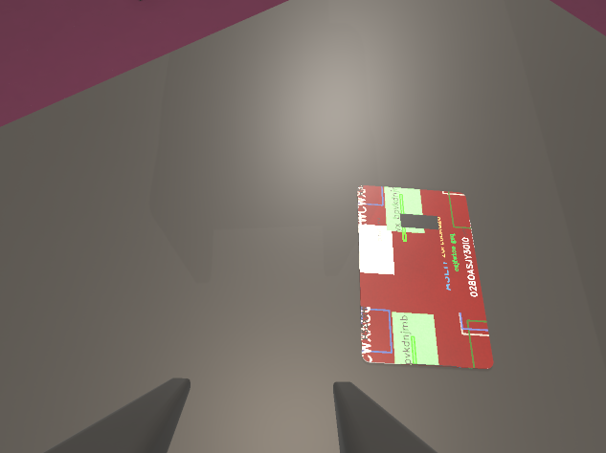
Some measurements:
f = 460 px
Q: Tell me the distance from the camera to the spot at [196, 348]. Answer in cm.
A: 18.2 cm
Q: Find the real distance, not the image one, between the card at [419, 280] and the spot at [196, 348]. Answer in cm.
A: 9.9 cm
Q: What's the extra depth of the spot at [591, 177] beyond the spot at [149, 245], in cm?
A: 3.8 cm
Q: Is the spot at [462, 173] more remote from the camera than the spot at [557, 443]? Reply YES or NO.
A: YES
Q: From where this photo was taken, how far away is the card at [419, 280], in cm?
A: 20.3 cm
Q: how far away is the spot at [139, 73] from the camera in this shot
Answer in cm.
A: 25.4 cm
Q: How far away does the spot at [470, 374] sit from the point where this was shot, in cm?
A: 18.5 cm
Q: Tell me the distance between the spot at [462, 173] and the spot at [139, 73]. Answer in cm.
A: 18.3 cm
